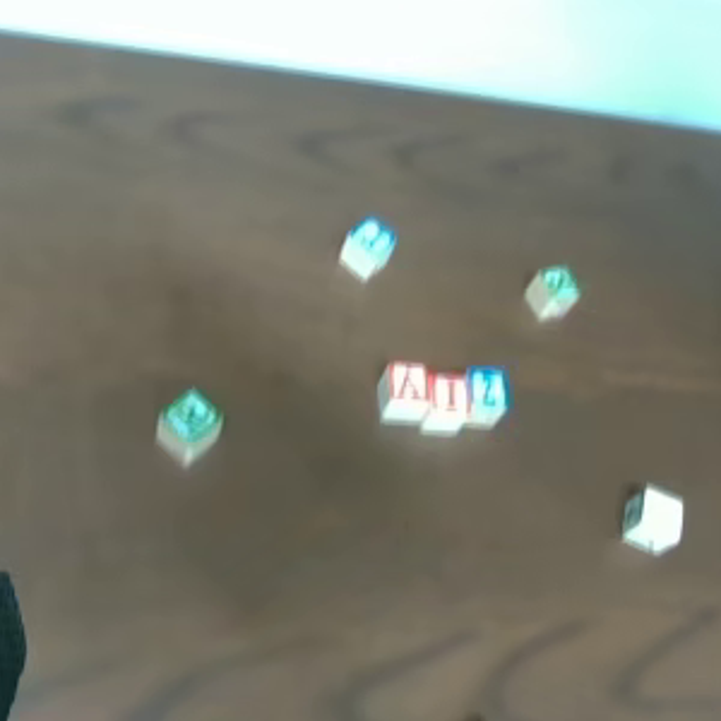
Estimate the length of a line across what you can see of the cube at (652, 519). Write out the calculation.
Actual size ≈ 5.0 cm
Edges: (652, 486), (652, 553)
Apparent size = 553 − 486 = 67 px
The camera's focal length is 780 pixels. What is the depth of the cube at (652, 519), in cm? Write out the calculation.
Distance = focal length × actual size / apparent size = 780 × 5.0 / 67 = 58.2 cm
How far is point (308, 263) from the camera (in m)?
0.631
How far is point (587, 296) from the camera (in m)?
0.695
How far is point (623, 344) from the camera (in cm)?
67.6
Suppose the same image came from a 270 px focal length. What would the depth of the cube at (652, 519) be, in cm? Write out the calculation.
Distance = focal length × actual size / apparent size = 270 × 5.0 / 67 = 20.1 cm
